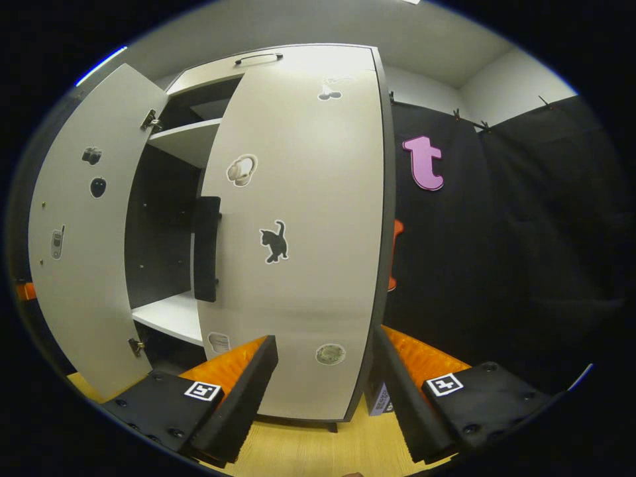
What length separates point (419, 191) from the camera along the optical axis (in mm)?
855

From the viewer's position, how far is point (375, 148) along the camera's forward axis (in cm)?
27.1

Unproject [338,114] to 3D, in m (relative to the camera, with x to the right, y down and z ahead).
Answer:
(0.032, -0.215, 0.274)

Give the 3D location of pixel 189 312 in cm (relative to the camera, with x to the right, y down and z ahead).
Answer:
(-31.5, 20.3, 42.2)

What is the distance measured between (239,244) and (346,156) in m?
0.196

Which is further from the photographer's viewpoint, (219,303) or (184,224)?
(184,224)

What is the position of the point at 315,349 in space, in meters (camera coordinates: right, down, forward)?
(-0.004, 0.178, 0.263)

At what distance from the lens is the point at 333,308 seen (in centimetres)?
26.4

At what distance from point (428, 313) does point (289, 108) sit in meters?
0.980

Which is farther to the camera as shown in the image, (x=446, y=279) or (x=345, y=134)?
(x=446, y=279)

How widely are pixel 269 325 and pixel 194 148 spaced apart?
19.77 inches

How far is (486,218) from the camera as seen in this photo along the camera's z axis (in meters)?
0.809

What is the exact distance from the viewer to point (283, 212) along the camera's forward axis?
0.265 meters

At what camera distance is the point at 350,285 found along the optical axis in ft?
0.869

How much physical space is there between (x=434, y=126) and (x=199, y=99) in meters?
1.125

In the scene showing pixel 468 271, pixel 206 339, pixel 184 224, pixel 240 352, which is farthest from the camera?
pixel 468 271

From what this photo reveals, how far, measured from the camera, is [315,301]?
0.864 ft

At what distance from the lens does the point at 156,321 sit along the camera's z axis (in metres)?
0.335

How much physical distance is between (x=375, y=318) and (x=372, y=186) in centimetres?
20.3

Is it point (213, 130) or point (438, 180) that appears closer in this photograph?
point (213, 130)

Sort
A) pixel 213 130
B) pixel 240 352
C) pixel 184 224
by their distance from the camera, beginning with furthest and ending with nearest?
pixel 184 224 → pixel 213 130 → pixel 240 352

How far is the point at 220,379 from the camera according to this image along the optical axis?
0.249 feet

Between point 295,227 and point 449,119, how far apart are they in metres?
1.299
